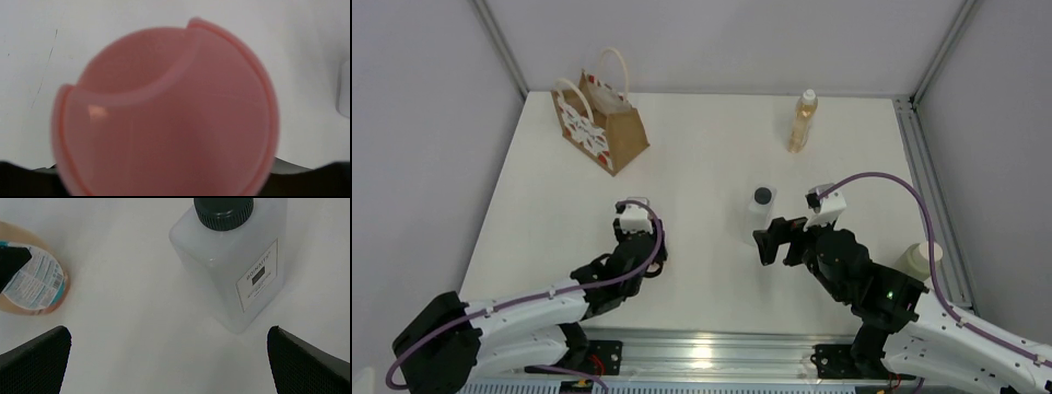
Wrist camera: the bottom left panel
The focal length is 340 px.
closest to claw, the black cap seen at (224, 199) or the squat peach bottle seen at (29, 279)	the black cap
